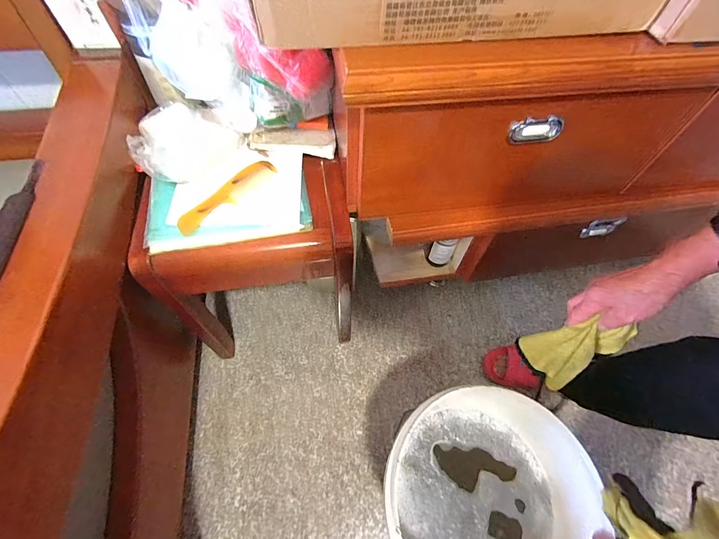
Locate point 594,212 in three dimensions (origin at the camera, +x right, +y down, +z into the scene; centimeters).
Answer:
(41.2, -10.0, 59.5)

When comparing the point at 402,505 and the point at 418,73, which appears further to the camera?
the point at 402,505

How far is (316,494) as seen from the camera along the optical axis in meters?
0.686

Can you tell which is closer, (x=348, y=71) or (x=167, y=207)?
(x=348, y=71)

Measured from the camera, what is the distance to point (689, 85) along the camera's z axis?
1.365 feet

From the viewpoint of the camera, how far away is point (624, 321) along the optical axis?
0.408 metres

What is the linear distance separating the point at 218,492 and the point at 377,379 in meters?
0.396

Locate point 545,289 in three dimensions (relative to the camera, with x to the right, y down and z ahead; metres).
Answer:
(0.507, 0.056, 0.928)

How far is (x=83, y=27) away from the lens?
1.649ft

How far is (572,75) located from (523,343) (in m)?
0.357

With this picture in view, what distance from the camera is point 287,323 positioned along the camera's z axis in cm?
87.0

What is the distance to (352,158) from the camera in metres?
0.485

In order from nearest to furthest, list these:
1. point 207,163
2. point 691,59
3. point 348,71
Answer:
point 348,71 → point 691,59 → point 207,163

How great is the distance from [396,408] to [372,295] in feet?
0.947

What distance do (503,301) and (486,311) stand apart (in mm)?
59

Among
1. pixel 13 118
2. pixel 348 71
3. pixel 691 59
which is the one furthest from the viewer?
pixel 13 118

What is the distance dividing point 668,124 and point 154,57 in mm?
751

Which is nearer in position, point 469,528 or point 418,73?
point 418,73

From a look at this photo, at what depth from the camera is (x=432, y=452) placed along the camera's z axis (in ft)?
1.904

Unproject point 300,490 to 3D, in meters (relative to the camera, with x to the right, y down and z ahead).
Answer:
(-0.121, 0.448, 0.688)

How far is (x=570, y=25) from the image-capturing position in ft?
1.241

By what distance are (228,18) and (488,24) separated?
330mm

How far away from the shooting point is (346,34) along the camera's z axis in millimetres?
351
